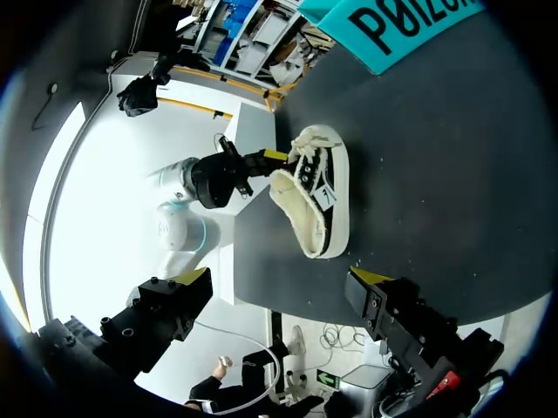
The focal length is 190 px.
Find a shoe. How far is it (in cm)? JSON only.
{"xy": [309, 189], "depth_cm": 27.0}
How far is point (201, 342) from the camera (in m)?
1.186
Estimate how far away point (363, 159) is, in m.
0.280
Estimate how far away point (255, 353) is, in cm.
110.6
